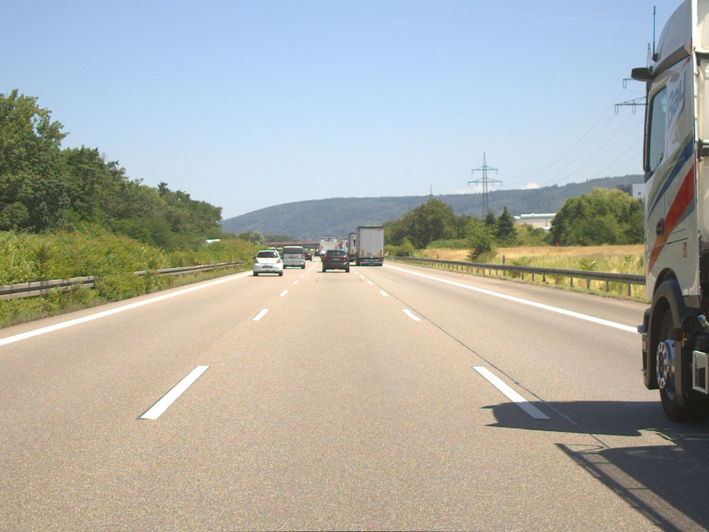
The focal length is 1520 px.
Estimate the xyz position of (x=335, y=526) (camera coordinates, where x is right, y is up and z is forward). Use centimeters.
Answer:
(-11, -144, 846)

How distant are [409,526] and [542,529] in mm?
734

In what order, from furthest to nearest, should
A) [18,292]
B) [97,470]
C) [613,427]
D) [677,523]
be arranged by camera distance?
[18,292]
[613,427]
[97,470]
[677,523]

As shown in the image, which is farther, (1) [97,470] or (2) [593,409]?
(2) [593,409]

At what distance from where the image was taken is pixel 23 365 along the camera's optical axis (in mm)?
19660

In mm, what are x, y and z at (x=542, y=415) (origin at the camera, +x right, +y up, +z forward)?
(1736, -1371, 14037)

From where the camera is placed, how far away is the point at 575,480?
1008cm

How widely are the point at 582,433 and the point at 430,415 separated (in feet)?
6.04

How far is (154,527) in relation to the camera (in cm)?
837

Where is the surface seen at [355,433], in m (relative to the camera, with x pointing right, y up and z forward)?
(0.01, -1.38, 12.61)

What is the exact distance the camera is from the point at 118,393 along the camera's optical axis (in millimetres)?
15908

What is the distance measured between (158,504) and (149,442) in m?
2.83

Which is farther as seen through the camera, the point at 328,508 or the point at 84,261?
the point at 84,261

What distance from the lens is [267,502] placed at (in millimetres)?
9173

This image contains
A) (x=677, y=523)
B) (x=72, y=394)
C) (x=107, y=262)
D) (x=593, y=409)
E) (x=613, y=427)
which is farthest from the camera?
(x=107, y=262)

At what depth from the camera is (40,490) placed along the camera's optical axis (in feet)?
31.4

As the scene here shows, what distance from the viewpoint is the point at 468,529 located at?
8365mm

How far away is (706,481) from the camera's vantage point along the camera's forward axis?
10.2 m

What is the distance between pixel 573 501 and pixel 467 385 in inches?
304

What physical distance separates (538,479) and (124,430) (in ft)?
13.6

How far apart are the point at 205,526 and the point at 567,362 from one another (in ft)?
41.4

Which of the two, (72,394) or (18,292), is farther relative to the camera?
(18,292)

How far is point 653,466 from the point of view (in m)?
10.8
